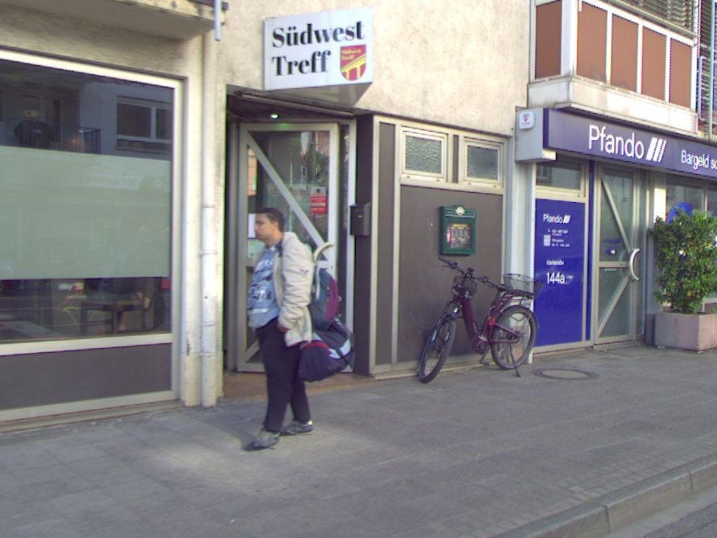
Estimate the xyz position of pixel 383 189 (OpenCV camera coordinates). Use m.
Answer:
(0.25, -0.77, 7.69)

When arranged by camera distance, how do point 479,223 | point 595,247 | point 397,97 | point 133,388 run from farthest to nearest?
1. point 595,247
2. point 479,223
3. point 397,97
4. point 133,388

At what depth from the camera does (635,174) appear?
35.2ft

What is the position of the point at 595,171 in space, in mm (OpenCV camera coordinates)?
(3174, -1252, 10071)

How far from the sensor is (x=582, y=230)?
993 centimetres

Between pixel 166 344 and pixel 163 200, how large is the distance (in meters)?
1.12

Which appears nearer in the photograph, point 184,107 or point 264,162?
point 184,107

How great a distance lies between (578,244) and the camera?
990 cm

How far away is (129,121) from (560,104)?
479 cm

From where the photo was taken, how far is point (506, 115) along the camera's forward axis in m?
8.74

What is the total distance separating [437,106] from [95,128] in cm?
352

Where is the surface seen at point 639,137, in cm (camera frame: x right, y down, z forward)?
(365, -164, 976)

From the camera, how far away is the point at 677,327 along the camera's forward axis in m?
10.5

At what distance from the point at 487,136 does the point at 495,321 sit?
2058mm

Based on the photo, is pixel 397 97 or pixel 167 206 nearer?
pixel 167 206

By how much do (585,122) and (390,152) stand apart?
2.68m

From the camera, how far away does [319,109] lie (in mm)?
7451

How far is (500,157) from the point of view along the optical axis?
889 cm

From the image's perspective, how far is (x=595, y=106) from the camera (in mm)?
8852

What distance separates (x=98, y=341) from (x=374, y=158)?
314cm

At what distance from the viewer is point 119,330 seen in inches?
291

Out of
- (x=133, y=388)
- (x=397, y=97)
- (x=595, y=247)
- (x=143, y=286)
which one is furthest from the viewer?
(x=595, y=247)
